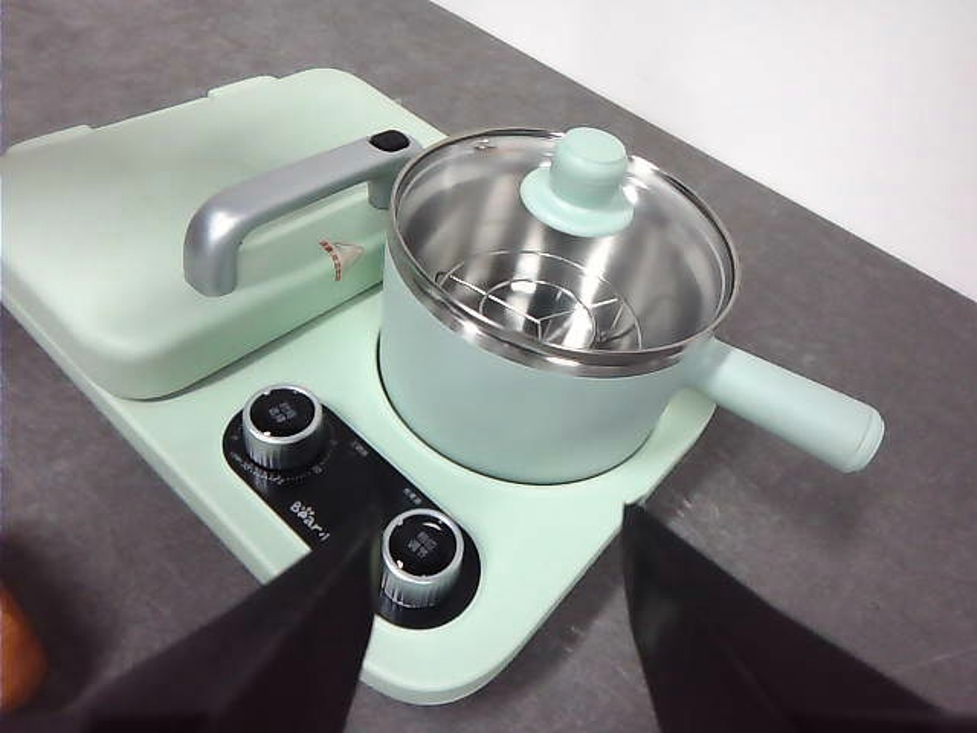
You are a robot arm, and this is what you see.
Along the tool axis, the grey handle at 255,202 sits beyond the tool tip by 8 inches.
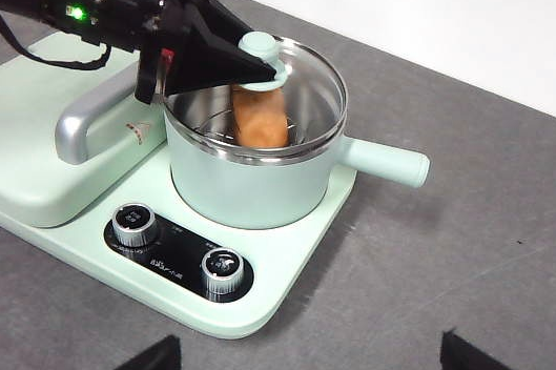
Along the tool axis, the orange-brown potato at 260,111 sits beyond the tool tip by 12 inches.
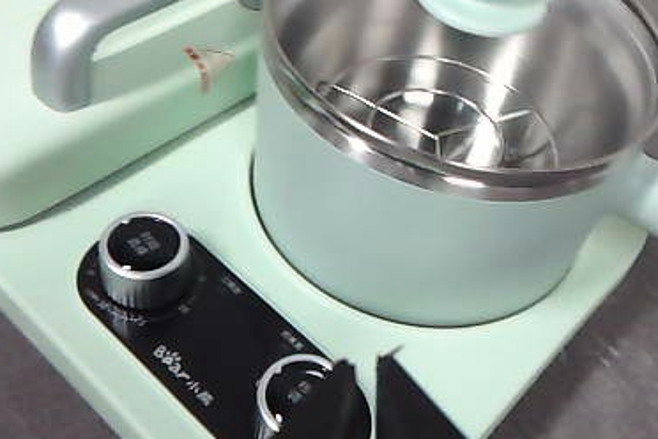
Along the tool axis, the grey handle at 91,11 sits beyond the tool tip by 8 inches.
